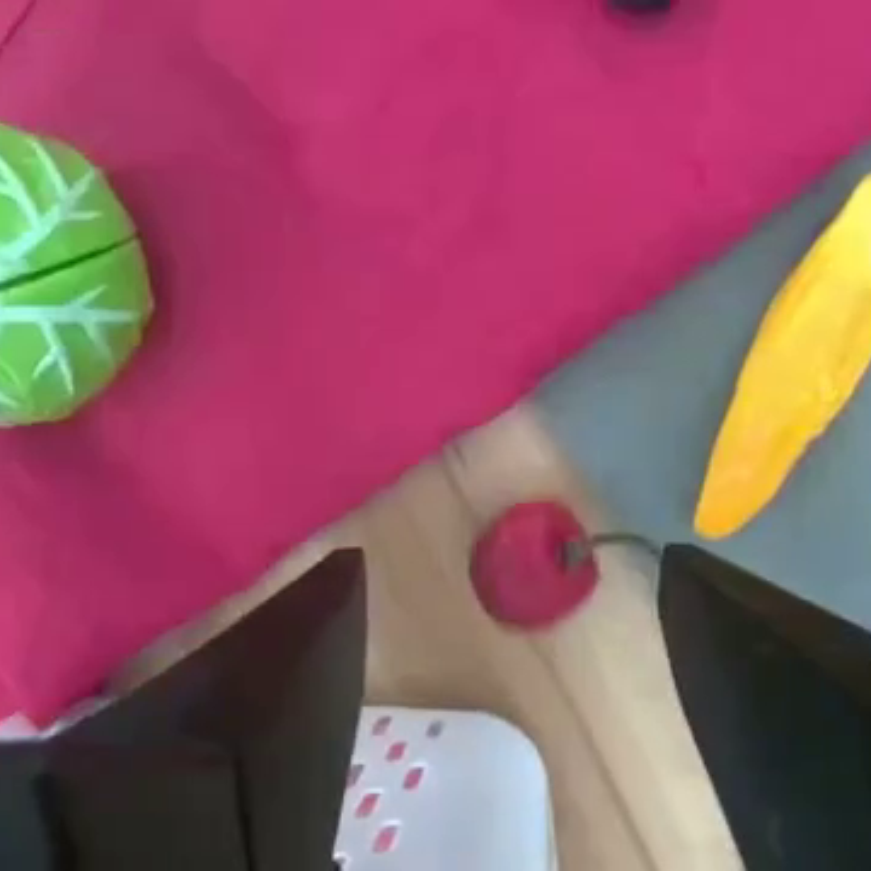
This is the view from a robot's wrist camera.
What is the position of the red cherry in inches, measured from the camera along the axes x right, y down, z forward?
0.6, 0.8, 5.7
